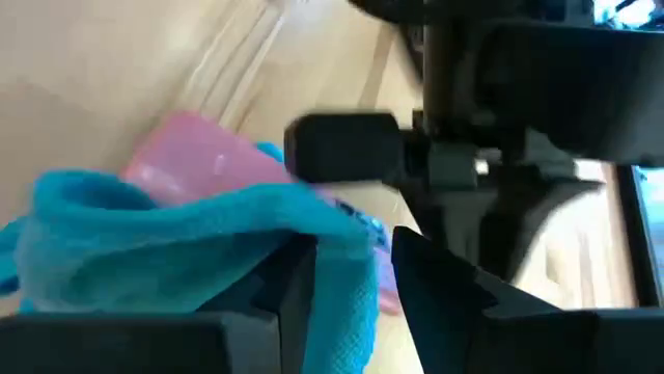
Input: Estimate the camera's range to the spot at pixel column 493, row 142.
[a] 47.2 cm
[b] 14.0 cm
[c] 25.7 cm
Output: [b]
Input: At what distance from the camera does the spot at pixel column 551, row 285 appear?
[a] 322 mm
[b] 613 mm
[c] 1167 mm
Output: [a]
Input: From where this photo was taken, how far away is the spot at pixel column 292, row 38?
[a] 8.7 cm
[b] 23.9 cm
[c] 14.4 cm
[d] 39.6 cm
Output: [b]
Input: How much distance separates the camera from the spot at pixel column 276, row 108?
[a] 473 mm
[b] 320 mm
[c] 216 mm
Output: [c]
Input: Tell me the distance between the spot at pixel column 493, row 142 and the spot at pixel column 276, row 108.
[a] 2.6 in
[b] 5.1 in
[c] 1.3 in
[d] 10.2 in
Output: [b]
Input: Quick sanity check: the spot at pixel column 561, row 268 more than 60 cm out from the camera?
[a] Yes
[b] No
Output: [b]
